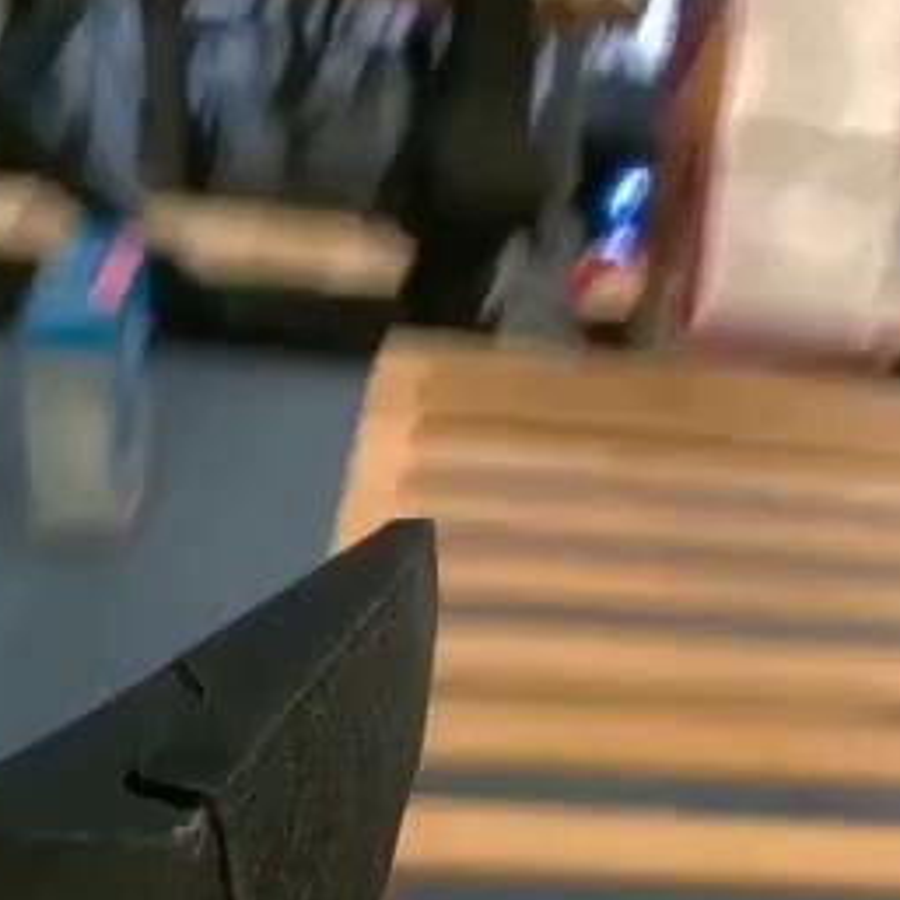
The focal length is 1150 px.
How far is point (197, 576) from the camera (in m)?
0.551
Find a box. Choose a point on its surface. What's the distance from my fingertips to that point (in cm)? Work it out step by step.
Where the fingertips would meet: pixel (717, 592), depth ≈ 10.9 cm
Box: pixel (85, 320), depth ≈ 48.9 cm
Forward = object depth - fingertip depth = 48.9 - 10.9 = 38.0 cm
Right of the fingertips ≈ -23.4 cm
Down from the fingertips ≈ -5.1 cm
Distance = sqrt(forward^2 + right^2 + down^2) = sqrt(38.0^2 + (-23.4)^2 + (-5.1)^2) = 44.9 cm
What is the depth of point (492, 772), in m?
0.270
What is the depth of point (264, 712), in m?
0.069
